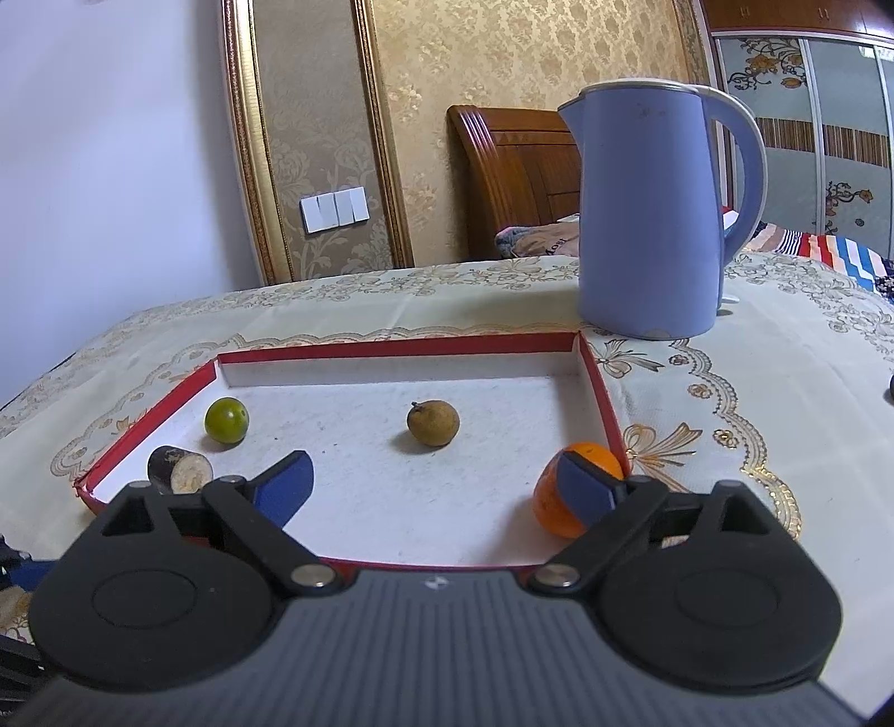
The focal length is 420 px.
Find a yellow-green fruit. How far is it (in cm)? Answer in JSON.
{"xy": [433, 423], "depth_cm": 24.1}
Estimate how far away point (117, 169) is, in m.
0.73
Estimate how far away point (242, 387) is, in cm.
35.8
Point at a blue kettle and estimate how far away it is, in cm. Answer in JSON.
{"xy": [656, 248], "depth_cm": 31.5}
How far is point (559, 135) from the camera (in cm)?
131.0
